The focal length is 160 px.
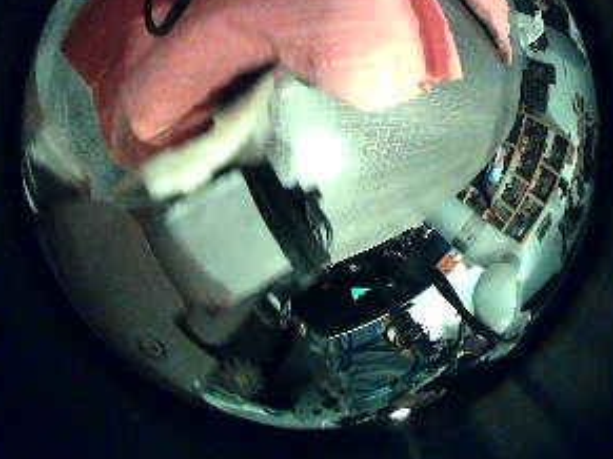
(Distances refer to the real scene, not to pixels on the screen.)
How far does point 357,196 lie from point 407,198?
0.220 feet

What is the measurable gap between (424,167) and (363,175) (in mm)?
70

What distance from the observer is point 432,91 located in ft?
0.189

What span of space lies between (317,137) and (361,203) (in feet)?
0.214

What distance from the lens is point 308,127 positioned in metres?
0.059

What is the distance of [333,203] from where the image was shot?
0.104 m

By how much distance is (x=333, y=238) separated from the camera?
0.141 meters

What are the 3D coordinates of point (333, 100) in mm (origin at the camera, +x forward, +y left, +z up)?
(51, -12, 53)

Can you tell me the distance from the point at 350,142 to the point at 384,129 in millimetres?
23

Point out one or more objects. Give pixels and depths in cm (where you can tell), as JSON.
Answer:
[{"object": "grey table", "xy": [382, 161], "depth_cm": 8.9}, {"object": "garment", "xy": [287, 45]}]

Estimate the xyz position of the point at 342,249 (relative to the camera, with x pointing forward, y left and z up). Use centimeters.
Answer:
(16.2, -3.3, -2.0)

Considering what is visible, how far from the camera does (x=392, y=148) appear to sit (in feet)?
0.274

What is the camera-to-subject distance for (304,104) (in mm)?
50

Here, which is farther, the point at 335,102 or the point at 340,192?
the point at 340,192

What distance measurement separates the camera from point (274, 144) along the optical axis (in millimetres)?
62

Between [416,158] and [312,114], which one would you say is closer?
[312,114]

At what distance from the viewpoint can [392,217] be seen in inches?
6.01

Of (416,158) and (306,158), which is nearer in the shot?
(306,158)
